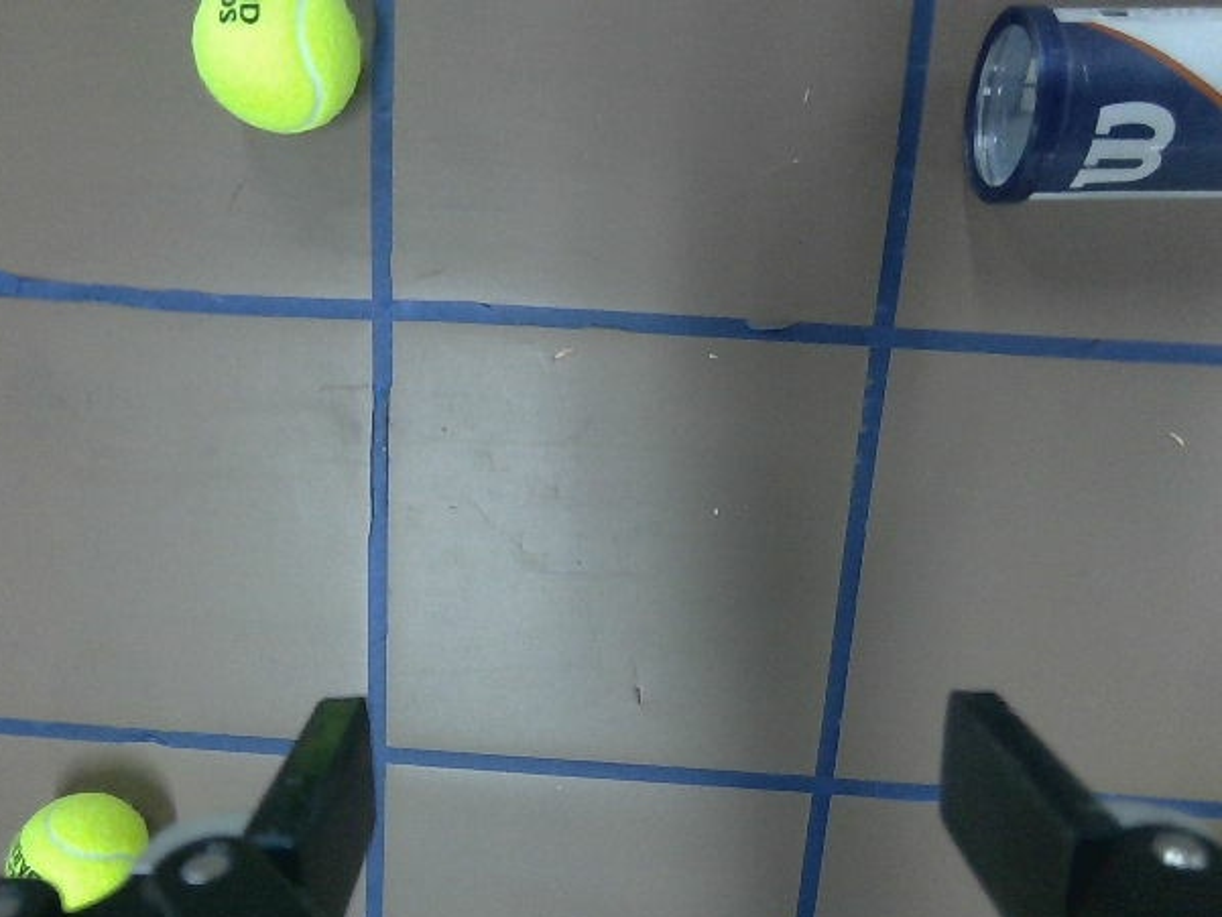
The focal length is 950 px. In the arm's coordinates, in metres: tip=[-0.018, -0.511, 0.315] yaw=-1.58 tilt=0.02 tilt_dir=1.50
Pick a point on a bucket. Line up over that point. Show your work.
Bucket: pixel (1109, 102)
Where the gripper would land: (636, 432)
Offset right in the picture ≈ 0.178 m
Offset up in the picture ≈ 0.137 m
Picture right, in the arm's axes = (cos(yaw), sin(yaw)) = (cos(-1.58), sin(-1.58)) = (-0.009, -1.000)
Picture up, in the arm's axes = (-sin(yaw), cos(yaw)) = (1.000, -0.009)
Move = offset right · picture right + offset up · picture up = 0.178 · (-0.009, -1.000) + 0.137 · (1.000, -0.009) = (0.135, -0.179) m
Goal = tip + move = (-0.018, -0.511) + (0.135, -0.179) = (0.117, -0.690) m
Length of the move = √(0.135² + (-0.179)²) = 0.224 m
Already lined up (within 0.02 m)? 0.224 ≥ 0.02, so no
